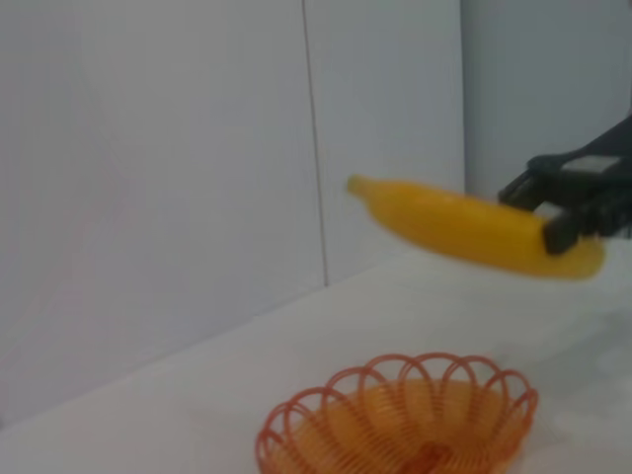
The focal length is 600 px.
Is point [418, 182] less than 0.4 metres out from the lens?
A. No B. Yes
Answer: A. No
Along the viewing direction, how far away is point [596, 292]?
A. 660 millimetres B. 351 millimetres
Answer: A. 660 millimetres
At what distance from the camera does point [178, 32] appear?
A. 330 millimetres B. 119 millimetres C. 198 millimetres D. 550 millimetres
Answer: D. 550 millimetres
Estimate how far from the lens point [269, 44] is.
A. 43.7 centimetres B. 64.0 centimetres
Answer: B. 64.0 centimetres
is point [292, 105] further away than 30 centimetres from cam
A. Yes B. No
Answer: A. Yes
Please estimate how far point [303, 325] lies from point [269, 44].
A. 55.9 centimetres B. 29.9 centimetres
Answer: B. 29.9 centimetres
